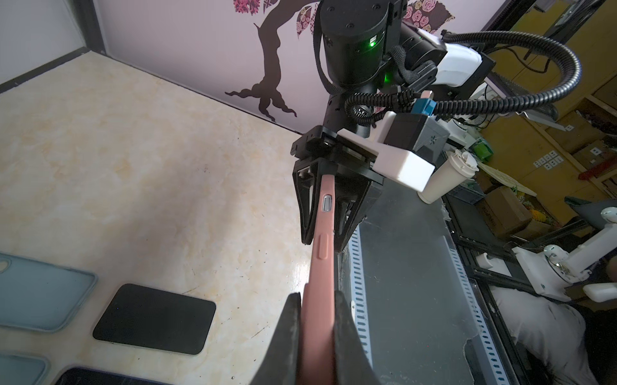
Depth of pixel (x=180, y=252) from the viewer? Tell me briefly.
Looks like 15.6 in.
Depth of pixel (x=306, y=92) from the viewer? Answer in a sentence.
It's roughly 28.5 in from the lens.
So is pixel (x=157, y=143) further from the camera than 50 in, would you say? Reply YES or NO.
NO
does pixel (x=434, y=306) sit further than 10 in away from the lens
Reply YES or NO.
YES
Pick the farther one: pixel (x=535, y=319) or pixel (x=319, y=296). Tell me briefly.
Farther: pixel (x=535, y=319)
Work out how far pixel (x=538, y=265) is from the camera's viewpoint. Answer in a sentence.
The depth is 28.5 in.
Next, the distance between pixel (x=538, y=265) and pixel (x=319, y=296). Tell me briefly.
Somewhere around 40.1 in.
